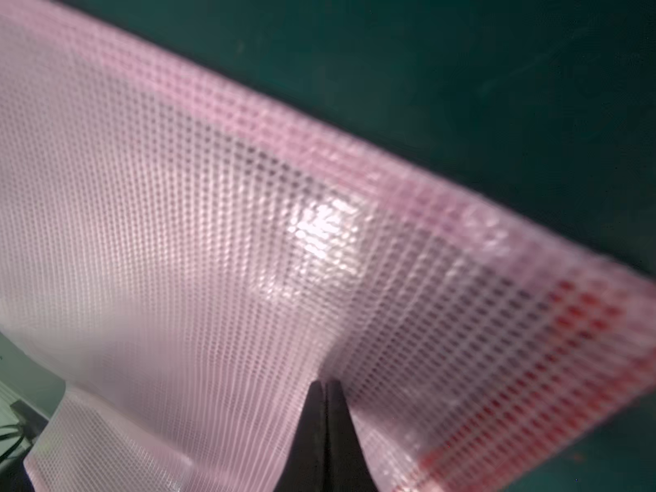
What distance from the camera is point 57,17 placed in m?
0.066

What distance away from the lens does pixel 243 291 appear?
0.087 meters

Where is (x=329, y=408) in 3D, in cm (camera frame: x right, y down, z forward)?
(0.0, 4.3, 7.8)

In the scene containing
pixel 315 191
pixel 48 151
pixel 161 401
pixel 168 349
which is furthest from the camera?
pixel 161 401

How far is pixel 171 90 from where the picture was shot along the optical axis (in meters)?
0.065

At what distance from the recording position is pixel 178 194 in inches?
3.06

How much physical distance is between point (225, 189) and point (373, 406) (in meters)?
0.082

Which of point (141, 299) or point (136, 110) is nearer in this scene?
point (136, 110)

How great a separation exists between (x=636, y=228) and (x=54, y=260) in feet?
0.610

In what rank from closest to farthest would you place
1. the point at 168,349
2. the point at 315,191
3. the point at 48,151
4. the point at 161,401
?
1. the point at 315,191
2. the point at 48,151
3. the point at 168,349
4. the point at 161,401

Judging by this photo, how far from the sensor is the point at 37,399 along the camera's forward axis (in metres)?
0.291

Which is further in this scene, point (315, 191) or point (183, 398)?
point (183, 398)

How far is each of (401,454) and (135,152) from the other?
0.129 m

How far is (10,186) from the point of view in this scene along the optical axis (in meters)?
0.104

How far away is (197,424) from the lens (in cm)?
12.9

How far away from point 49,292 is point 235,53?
148mm

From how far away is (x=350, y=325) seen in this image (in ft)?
0.279

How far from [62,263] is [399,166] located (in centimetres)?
14.4

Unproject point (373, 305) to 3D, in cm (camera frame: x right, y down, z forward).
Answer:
(1.3, 1.6, 7.9)

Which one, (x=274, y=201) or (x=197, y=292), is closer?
(x=274, y=201)

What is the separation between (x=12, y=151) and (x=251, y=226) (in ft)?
0.334

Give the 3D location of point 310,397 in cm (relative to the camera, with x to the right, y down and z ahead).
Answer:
(-0.5, 4.2, 8.2)

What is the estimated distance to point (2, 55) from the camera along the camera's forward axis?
77 millimetres
